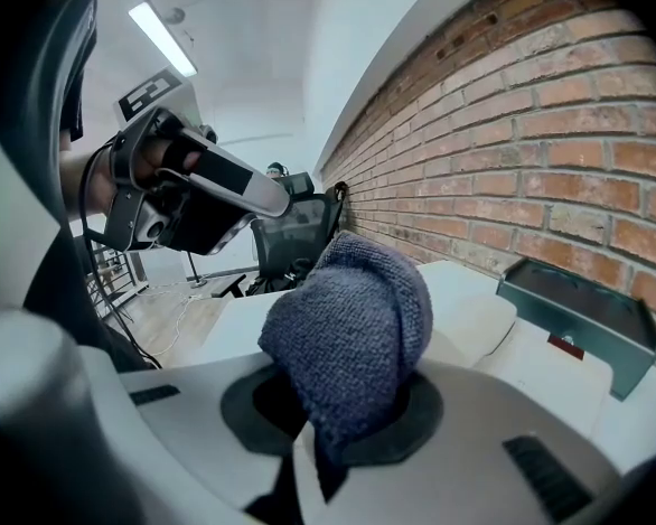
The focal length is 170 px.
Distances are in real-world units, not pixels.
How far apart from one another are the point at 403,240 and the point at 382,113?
60.1 cm

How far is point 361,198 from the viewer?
41.49 inches

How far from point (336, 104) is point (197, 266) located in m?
3.168

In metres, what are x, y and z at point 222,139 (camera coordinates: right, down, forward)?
(-1.761, -1.995, 2.155)

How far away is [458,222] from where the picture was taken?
0.383 metres

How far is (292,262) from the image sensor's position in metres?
0.991

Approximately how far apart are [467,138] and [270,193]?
1.613 feet

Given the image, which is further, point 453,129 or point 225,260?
point 225,260

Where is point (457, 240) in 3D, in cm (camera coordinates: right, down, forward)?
(36.1, -6.1, 39.8)

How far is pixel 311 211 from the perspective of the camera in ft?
3.308

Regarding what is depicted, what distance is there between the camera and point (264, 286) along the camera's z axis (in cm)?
90.4

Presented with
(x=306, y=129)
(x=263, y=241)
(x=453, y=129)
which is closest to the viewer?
(x=453, y=129)

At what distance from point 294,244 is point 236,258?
6.981ft

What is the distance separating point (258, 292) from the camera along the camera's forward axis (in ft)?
2.848

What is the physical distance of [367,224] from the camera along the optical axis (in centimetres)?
101.9

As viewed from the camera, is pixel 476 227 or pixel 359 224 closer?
pixel 476 227

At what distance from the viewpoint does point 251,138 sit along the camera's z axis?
7.271ft
